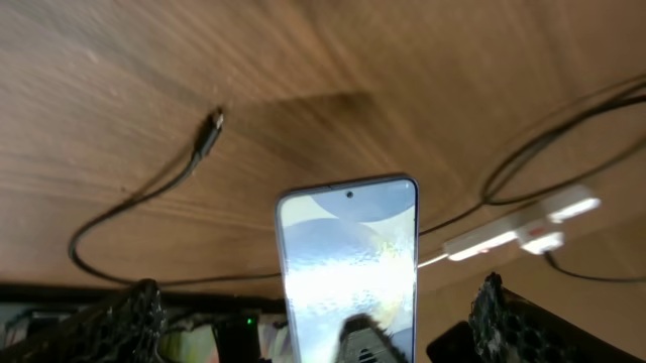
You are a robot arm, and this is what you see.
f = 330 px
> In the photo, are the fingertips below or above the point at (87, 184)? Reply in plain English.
The fingertips appear below the point at (87, 184) in the photo.
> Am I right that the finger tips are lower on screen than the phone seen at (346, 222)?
Yes.
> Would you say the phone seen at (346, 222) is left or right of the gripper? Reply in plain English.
The side of the gripper that the phone seen at (346, 222) is on is the right.
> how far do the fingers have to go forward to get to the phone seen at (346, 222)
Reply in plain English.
In the pointing direction, the distance still to close between the jaws and the phone seen at (346, 222) is 7 centimetres.
